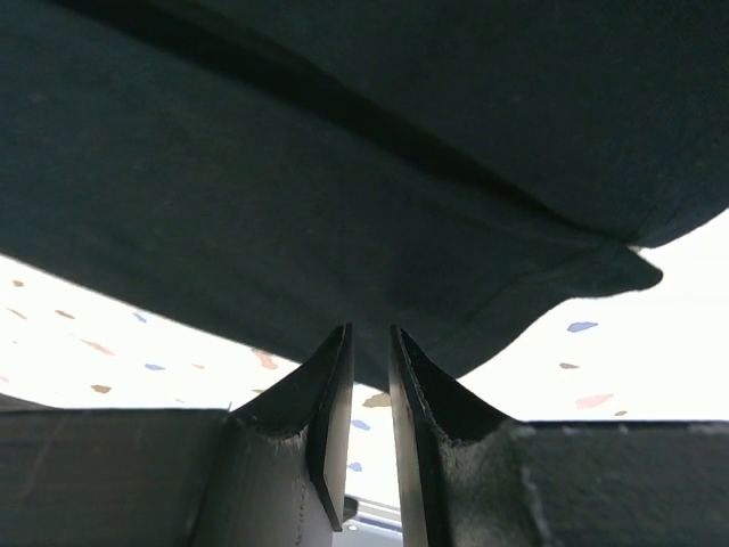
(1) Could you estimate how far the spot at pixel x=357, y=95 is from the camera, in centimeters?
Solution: about 11.0 cm
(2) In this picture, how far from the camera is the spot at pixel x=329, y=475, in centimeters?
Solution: about 7.3 cm
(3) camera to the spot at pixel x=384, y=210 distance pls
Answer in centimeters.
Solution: about 13.4 cm
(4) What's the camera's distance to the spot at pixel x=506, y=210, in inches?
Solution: about 4.9 in
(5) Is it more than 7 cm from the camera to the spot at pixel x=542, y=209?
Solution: yes
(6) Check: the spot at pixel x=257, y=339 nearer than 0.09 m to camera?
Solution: no
